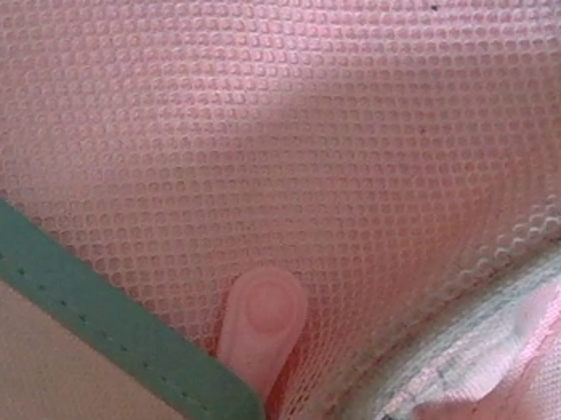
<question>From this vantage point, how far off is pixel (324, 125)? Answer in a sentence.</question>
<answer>The distance from the camera to pixel (324, 125) is 10.5 centimeters.</answer>
